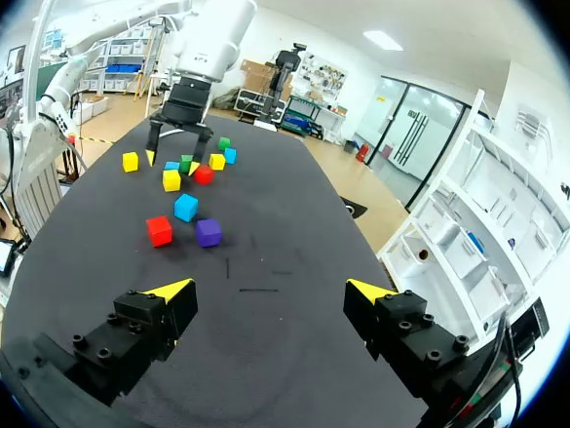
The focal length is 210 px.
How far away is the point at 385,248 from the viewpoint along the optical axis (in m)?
1.589

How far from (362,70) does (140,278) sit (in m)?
5.226

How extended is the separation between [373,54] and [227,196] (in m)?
5.031

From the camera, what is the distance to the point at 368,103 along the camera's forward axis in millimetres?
4247

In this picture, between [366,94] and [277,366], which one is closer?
[277,366]

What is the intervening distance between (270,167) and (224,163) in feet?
0.448

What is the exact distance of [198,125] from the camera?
0.345 m

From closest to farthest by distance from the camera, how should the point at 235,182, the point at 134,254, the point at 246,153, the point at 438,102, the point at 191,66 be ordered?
1. the point at 134,254
2. the point at 191,66
3. the point at 235,182
4. the point at 246,153
5. the point at 438,102

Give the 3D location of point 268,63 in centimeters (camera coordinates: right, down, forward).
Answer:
(-28.9, -283.3, 313.5)

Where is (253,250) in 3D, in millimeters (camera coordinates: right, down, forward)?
(-50, 59, 329)

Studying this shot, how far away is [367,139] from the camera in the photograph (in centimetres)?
439.5

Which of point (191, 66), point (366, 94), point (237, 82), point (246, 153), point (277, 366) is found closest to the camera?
point (277, 366)

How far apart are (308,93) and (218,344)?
15.083 feet

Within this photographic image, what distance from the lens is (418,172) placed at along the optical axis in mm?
3101

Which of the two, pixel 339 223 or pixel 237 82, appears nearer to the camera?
pixel 339 223

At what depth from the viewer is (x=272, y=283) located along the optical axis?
0.291m

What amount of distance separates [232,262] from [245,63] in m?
4.073

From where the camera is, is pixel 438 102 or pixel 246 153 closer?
pixel 246 153

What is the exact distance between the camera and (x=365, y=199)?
9.109ft

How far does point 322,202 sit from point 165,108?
42.4 centimetres

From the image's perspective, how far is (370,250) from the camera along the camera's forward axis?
44.7 cm

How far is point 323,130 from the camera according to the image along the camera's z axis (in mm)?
4258

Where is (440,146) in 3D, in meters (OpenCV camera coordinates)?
(2.681, -1.130, 2.644)
